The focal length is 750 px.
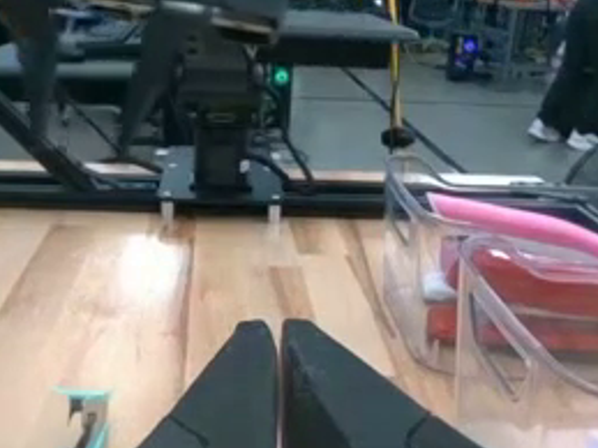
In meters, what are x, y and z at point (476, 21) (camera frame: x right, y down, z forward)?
(1.209, -1.399, 5.369)

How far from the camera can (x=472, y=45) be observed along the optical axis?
17.775ft

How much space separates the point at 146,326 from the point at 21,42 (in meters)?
0.233

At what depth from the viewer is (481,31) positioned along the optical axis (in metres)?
5.389

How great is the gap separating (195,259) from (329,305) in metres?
0.133

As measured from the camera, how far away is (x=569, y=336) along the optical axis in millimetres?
501

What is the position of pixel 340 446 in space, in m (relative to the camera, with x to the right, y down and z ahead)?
(0.004, 0.022, 0.074)

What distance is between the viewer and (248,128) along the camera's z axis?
0.756m

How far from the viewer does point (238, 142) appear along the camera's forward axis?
2.492 ft

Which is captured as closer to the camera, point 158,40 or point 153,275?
point 158,40

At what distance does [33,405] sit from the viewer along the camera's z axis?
41.9 centimetres

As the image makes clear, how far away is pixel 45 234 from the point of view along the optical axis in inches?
26.66

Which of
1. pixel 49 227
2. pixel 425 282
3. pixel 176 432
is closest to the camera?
pixel 176 432

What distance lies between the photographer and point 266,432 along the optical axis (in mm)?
71

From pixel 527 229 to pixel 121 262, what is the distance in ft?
1.066

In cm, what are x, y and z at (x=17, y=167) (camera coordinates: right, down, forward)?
(-32.0, -6.4, 81.9)

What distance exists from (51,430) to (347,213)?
1.458 ft

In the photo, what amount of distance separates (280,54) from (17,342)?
83.8 centimetres

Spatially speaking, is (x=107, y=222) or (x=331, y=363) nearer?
(x=331, y=363)

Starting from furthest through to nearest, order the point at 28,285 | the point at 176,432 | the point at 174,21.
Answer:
the point at 28,285
the point at 174,21
the point at 176,432

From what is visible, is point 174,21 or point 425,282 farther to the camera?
point 425,282

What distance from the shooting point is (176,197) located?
74.2 cm

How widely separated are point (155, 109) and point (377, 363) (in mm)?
230
